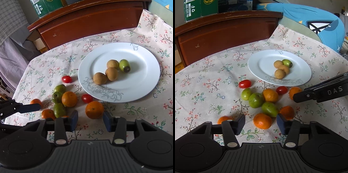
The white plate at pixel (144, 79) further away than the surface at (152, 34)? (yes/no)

no

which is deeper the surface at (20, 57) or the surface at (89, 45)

surface at (20, 57)

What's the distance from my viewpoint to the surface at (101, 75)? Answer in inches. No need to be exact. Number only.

8

